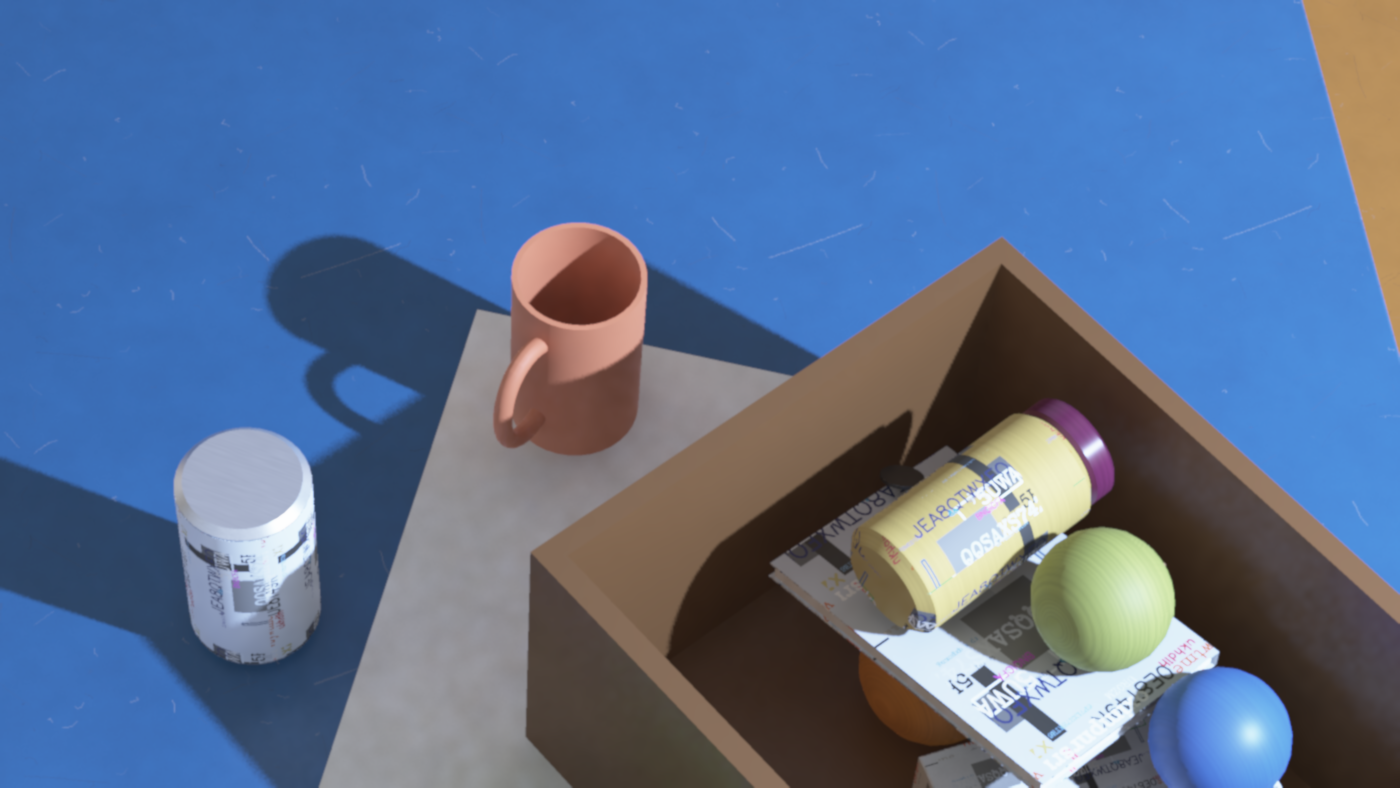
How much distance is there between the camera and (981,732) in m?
1.525

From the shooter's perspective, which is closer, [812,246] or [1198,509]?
[1198,509]

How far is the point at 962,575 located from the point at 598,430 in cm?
26.5

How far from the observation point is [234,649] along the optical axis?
64.33 inches

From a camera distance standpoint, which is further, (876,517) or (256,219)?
(256,219)

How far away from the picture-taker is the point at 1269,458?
5.773ft

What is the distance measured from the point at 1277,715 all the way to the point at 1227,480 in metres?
0.115

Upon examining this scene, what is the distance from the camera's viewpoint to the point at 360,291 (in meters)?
1.791

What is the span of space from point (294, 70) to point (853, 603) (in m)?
0.519

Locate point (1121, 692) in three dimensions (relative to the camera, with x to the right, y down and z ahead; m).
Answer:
(0.200, 0.141, 1.546)

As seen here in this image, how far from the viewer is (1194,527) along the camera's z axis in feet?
5.236

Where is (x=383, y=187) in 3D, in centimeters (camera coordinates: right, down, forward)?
(-17.8, -11.6, 183.5)

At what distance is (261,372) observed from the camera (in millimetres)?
1755

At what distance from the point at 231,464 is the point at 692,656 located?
259 millimetres

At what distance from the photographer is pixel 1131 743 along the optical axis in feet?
5.167

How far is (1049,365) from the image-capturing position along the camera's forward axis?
63.94 inches
